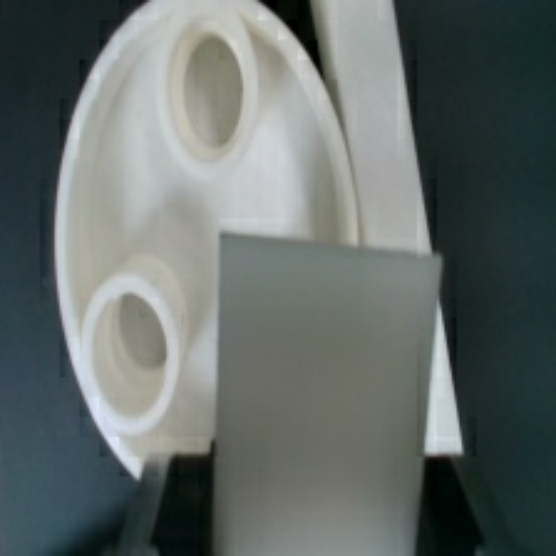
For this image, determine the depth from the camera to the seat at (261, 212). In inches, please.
6 inches

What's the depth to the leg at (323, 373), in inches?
3 inches

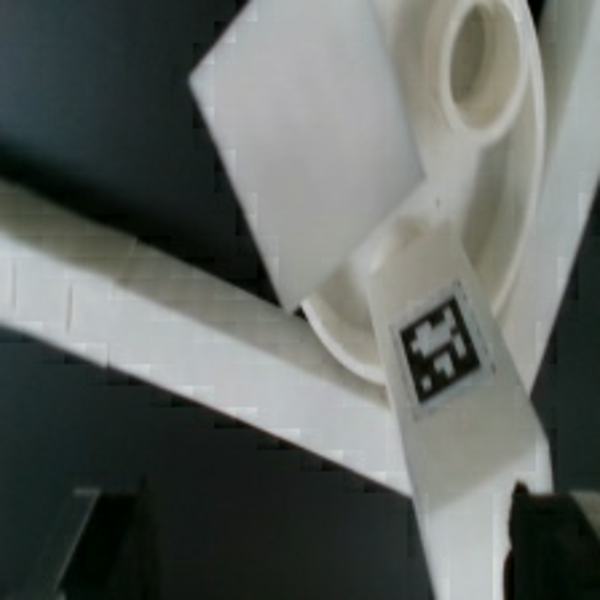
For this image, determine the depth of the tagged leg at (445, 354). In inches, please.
5 inches

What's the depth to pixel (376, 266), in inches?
7 inches

